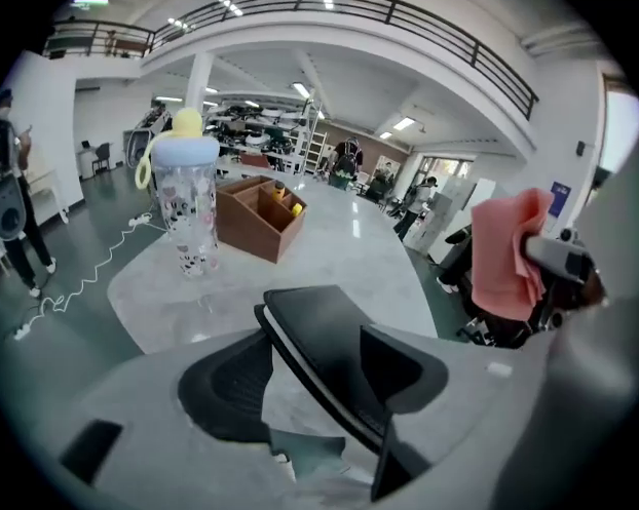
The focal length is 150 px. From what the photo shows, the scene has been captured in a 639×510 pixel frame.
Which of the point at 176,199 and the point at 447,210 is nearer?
the point at 176,199

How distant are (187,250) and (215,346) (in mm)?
192

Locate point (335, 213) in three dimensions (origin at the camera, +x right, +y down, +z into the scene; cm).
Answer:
(6.7, -17.3, 63.8)

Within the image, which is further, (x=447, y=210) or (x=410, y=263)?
(x=447, y=210)

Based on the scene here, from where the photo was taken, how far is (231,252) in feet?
0.974

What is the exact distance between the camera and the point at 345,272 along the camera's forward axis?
36.2cm

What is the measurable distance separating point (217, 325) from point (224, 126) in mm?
3195

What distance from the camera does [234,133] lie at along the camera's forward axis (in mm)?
1951

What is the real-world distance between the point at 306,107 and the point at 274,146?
71.0 centimetres

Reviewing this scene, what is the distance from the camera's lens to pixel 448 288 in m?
1.934

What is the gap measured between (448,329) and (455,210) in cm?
234.3

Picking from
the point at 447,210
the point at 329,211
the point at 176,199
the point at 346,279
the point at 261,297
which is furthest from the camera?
the point at 447,210

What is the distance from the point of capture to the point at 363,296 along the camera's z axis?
31.7 centimetres

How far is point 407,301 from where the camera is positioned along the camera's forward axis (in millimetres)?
344

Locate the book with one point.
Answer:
[323, 326]

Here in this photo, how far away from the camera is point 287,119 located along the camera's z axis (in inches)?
66.64

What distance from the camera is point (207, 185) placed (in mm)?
154

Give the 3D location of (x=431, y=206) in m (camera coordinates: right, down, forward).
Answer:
(2.395, -1.018, 2.809)
